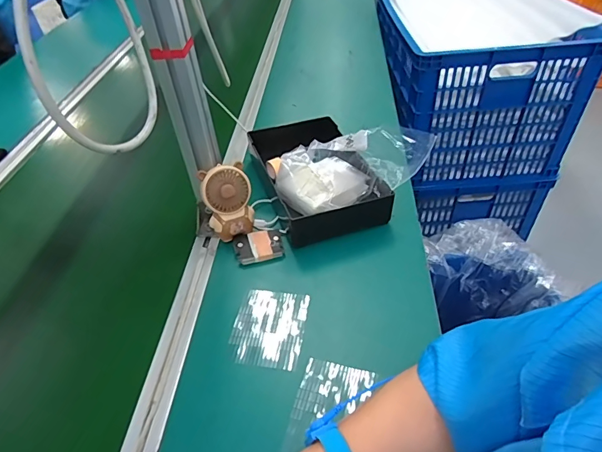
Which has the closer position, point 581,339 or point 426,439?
point 581,339

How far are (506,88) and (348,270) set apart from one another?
75.7 cm

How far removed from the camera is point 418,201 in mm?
1286

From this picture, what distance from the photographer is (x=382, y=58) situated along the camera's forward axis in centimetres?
118.6

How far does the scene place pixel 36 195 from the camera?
704 mm

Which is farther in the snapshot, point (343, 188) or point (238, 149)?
point (238, 149)

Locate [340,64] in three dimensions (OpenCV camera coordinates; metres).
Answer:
(0.105, -0.430, 1.110)

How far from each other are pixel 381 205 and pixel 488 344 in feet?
0.981

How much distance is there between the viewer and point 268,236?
615 millimetres

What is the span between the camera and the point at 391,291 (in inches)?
22.08

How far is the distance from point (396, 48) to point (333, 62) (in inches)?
8.21

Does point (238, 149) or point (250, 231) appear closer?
point (250, 231)

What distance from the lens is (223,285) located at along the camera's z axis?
0.571 meters

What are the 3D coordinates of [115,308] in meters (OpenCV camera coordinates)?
(-0.311, 0.139, 0.706)

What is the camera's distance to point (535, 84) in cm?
102.3

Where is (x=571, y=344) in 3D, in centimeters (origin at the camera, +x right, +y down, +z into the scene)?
(15.5, 6.8, 23.6)

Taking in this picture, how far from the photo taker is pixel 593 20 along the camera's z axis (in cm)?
108.2

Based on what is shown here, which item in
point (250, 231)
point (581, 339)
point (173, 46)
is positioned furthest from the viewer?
point (250, 231)

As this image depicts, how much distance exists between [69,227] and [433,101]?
2.810 ft

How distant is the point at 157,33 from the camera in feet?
1.570

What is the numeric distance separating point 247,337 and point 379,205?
0.264m

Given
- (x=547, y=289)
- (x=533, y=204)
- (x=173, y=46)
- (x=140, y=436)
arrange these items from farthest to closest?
(x=533, y=204) → (x=547, y=289) → (x=173, y=46) → (x=140, y=436)

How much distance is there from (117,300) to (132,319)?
4.2 cm
